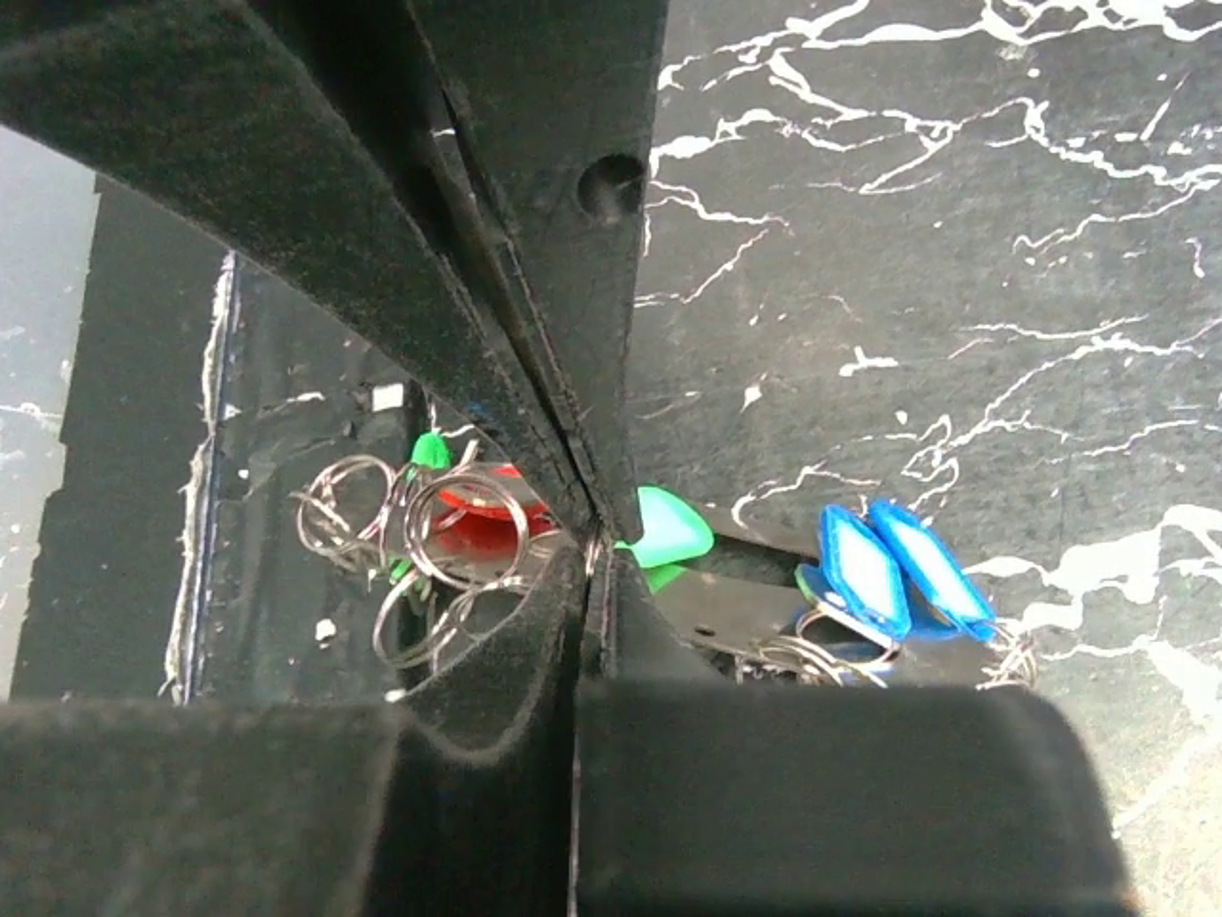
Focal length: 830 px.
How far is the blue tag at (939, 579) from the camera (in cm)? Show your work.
True size ≈ 3.9 cm
Endpoints: (883, 503), (985, 641)
Size in the image = √((985 − 883)² + (641 − 503)²) = 172 px
Depth = focal length × true size ÷ size in the image = 830 × 3.9 ÷ 172 = 18.8 cm
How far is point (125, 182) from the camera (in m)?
0.068
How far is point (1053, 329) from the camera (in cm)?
23.9
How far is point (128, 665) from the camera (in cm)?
23.6
